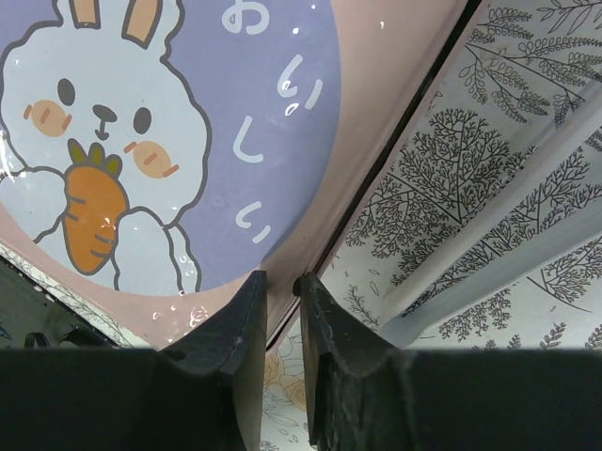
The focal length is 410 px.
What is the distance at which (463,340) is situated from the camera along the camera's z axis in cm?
21.4

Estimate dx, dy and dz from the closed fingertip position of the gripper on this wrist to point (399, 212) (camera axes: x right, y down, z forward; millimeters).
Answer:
(52, -26, 46)

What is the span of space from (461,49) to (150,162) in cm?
12.9

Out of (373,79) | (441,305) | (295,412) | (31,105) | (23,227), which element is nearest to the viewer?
(373,79)

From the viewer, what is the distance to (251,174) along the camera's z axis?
140 mm

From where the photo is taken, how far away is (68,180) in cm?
16.1

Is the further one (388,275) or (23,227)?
(388,275)

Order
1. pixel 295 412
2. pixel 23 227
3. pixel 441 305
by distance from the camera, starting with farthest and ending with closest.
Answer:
pixel 295 412 > pixel 441 305 > pixel 23 227

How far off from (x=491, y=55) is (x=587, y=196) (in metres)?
0.073

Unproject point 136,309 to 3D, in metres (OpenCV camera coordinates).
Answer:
(-0.072, 0.037, 0.175)

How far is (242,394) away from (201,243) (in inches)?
3.40

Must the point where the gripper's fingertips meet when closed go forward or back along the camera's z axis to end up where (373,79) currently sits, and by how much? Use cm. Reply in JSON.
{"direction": "back", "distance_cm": 2.8}

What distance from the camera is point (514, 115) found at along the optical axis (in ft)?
0.551

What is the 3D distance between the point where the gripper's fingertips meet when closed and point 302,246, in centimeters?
1.4

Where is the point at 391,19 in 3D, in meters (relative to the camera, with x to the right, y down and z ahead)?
(0.025, -0.057, 0.112)

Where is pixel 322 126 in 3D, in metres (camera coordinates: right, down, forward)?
(0.007, -0.031, 0.129)

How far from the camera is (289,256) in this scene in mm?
151

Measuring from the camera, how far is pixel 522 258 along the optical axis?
188 mm

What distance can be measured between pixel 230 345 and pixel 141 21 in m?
0.109

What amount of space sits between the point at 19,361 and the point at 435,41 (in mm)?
120

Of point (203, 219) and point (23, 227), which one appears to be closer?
point (203, 219)

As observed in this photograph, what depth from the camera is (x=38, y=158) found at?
160 mm

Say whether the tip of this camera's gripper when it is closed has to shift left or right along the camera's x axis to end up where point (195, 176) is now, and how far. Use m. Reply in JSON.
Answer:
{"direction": "left", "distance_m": 0.033}

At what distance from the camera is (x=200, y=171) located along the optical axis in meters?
0.146

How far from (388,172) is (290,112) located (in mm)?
75

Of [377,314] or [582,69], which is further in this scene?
[377,314]

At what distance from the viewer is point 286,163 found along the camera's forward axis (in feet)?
0.446
